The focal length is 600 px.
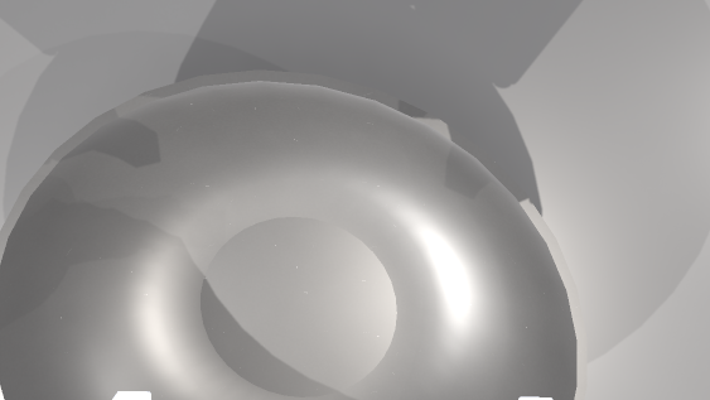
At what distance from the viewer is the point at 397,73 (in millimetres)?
210

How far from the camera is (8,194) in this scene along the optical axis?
231mm

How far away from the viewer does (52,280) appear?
0.207 meters

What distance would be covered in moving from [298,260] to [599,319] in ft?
0.388

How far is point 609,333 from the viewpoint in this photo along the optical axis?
233mm

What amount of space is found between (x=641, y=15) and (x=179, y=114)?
0.155 meters

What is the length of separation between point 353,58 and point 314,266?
0.259 feet

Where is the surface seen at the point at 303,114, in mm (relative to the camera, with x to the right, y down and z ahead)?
(-17, -28, 191)

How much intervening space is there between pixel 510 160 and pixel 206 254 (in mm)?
119

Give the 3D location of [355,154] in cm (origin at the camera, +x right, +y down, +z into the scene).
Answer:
(0.0, -1.6, 20.4)

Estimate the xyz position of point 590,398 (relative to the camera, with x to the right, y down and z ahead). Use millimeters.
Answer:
(94, 79, 241)

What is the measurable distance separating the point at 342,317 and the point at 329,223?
39mm

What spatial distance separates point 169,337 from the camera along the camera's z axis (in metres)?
0.239

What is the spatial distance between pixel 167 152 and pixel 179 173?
0.011m

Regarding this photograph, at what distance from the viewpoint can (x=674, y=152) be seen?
212 millimetres

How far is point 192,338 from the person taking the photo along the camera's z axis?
9.42 inches

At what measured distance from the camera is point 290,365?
24.1 cm

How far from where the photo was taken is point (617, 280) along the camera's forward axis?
0.744ft
